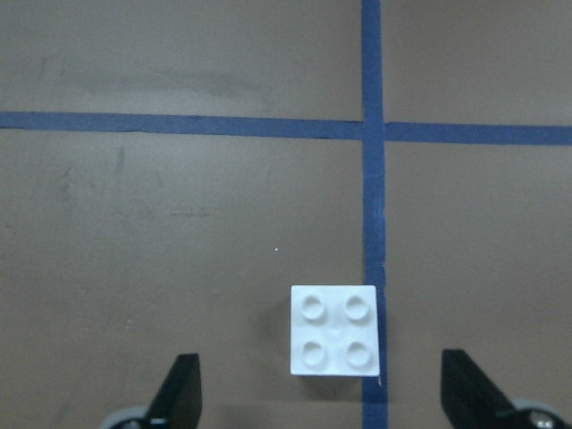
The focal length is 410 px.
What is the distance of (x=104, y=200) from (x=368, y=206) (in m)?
0.12

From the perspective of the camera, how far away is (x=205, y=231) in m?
0.19

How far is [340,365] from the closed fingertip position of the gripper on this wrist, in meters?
0.01

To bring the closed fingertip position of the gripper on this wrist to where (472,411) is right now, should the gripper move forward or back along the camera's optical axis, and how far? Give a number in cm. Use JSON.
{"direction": "back", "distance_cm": 3.7}

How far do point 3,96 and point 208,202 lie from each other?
125mm

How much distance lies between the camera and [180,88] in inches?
8.22

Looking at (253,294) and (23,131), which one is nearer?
(253,294)

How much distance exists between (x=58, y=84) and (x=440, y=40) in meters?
0.20

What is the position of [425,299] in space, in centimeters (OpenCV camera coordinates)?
(5.7, 3.7, 17.4)

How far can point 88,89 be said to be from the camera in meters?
0.21

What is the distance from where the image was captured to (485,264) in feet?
0.58

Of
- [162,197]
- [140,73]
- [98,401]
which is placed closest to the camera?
[98,401]

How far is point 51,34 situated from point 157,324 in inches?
6.62

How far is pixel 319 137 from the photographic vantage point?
19.7cm

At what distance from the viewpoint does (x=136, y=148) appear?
20.0cm

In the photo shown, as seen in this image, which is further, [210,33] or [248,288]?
[210,33]

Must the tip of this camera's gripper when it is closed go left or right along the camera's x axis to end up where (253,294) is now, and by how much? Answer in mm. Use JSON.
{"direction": "left", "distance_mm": 27}

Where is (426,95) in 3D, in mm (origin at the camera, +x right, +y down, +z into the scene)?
(66, -57, 202)

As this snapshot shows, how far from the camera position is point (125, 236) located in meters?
0.19

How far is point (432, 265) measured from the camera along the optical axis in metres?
0.18

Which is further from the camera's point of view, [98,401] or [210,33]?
[210,33]

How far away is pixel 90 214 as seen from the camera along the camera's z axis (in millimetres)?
191

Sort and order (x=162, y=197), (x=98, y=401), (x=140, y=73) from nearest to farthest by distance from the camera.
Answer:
(x=98, y=401), (x=162, y=197), (x=140, y=73)

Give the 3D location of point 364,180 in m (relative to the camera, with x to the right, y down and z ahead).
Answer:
(0.034, -0.015, 0.191)

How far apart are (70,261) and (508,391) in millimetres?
192

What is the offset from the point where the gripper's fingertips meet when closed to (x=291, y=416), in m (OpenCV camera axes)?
(-0.011, 0.021, 0.003)
